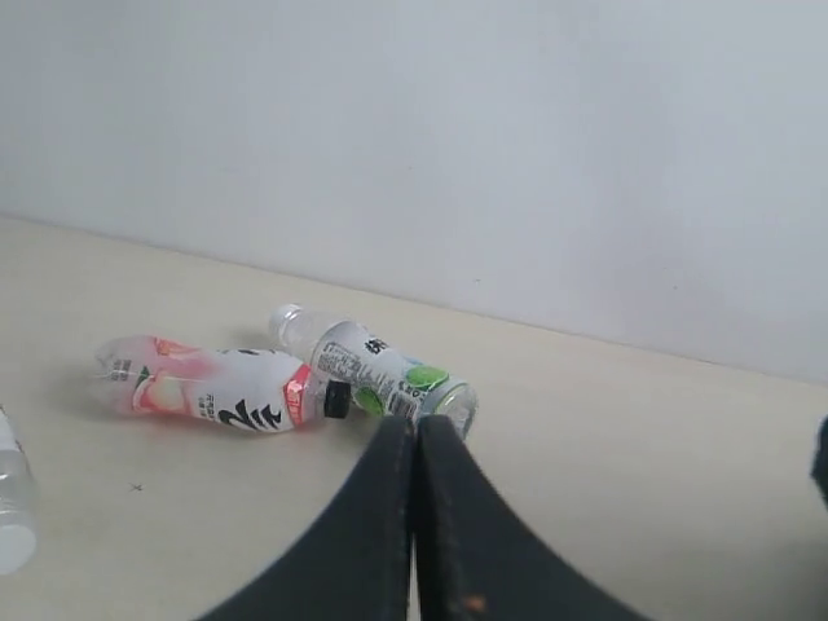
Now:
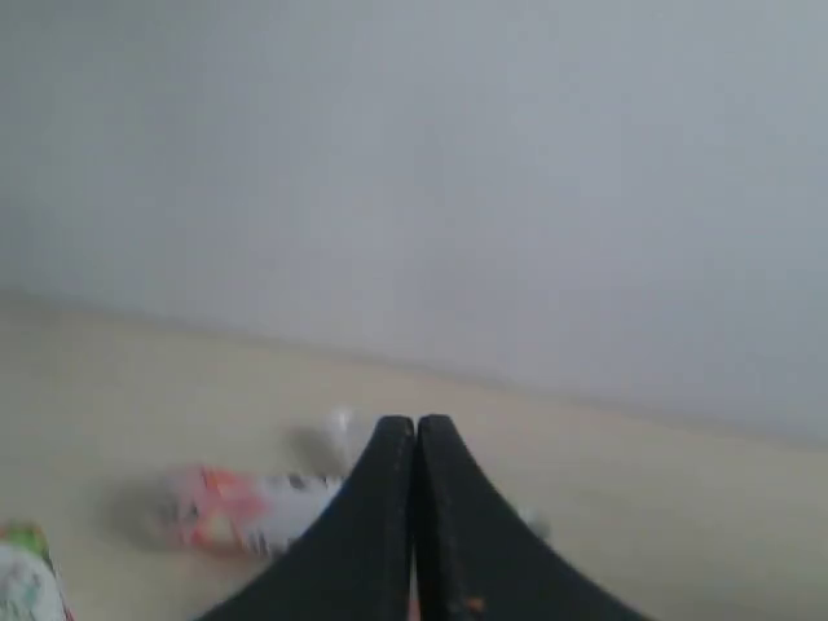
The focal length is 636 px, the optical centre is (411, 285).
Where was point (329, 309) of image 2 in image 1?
[280, 232]
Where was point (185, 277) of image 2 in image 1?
[137, 198]
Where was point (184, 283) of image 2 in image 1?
[136, 205]
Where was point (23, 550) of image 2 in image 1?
out of view
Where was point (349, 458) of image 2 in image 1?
[296, 357]
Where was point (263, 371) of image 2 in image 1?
[212, 289]
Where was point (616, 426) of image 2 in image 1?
[547, 342]
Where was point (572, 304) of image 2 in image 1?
[511, 227]
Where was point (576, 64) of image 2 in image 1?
out of view
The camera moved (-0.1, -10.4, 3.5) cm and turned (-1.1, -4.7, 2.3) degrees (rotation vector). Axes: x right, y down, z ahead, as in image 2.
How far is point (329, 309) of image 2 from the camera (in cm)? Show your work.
In image 1: (280, 232)
Lens distortion: small
Without the rotation = (280, 232) rotated by (1.1, 4.7, -2.3) degrees = (331, 225)
Disparity in y = 225 - 309 = -84 px
Pixels from centre = 225 - 285 = -60 px
Depth = (focal length * move down - pixels from centre * move ahead) / disparity = (636 * (-10.4) - (-60) * 3.5) / (-84) = (-6614.4 - (-210)) / (-84) = -6404.4 / (-84) = 76.2 cm
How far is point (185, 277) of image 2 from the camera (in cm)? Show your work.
In image 1: (137, 198)
Lens distortion: small
Without the rotation = (137, 198) rotated by (1.1, 4.7, -2.3) degrees = (193, 198)
Disparity in y = 198 - 277 = -79 px
Pixels from centre = 198 - 285 = -87 px
Depth = (focal length * move down - pixels from centre * move ahead) / disparity = (636 * (-10.4) - (-87) * 3.5) / (-79) = (-6614.4 - (-304.5)) / (-79) = -6309.9 / (-79) = 79.9 cm
